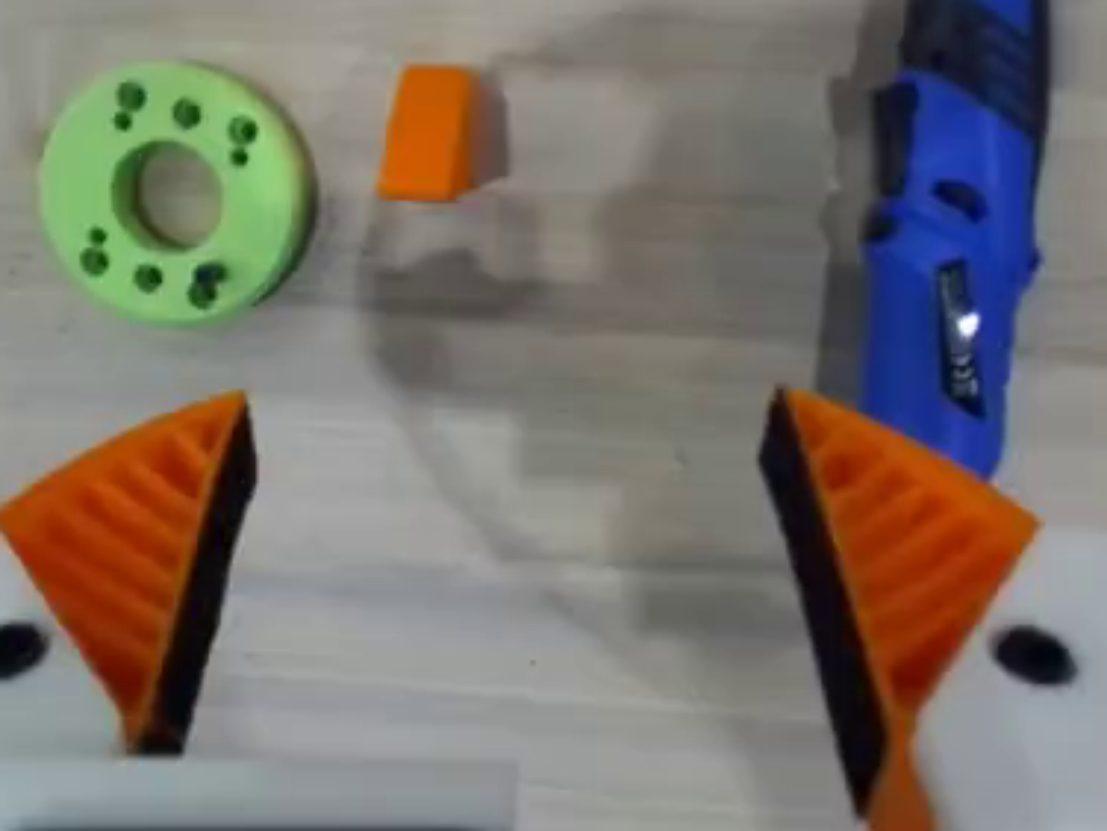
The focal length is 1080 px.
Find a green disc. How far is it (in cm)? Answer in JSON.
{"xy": [163, 101], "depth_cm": 35.5}
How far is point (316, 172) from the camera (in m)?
0.377
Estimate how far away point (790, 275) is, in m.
0.378
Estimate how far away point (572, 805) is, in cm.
42.3
